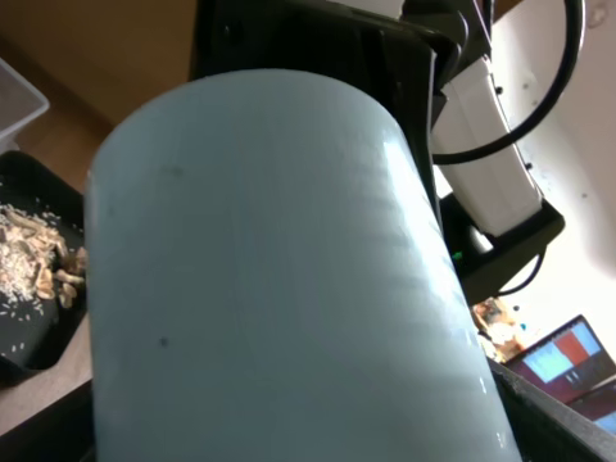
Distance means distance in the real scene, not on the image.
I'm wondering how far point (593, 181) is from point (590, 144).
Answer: 27.5 cm.
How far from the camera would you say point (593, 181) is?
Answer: 281.1 cm.
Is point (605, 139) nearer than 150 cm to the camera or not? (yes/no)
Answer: No.
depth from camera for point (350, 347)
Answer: 6.0 cm.
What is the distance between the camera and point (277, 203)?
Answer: 6.3 cm.
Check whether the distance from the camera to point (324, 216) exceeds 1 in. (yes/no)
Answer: Yes.
